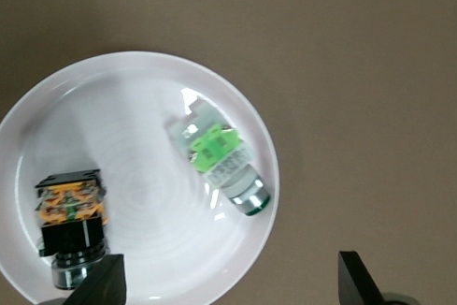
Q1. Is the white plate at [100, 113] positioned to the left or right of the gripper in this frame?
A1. left

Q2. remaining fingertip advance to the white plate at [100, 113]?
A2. 0.078 m

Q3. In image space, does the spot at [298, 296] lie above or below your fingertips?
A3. below

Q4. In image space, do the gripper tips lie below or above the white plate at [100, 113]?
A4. below

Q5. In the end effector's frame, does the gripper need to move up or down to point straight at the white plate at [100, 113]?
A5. up

